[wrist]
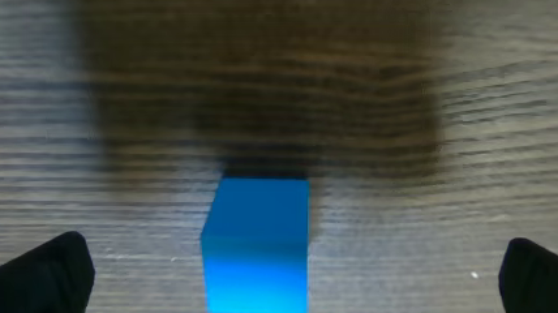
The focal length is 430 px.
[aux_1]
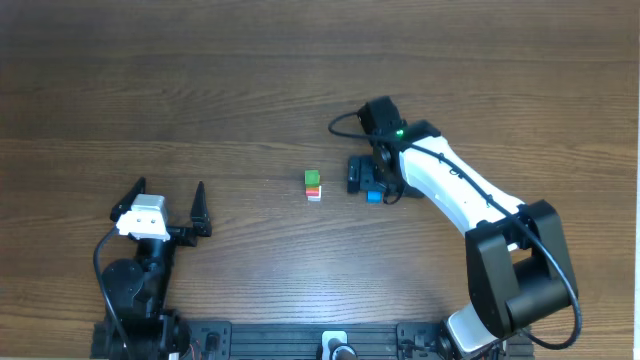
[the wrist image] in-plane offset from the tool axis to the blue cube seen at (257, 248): 0.9 cm to the left, 0.2 cm up
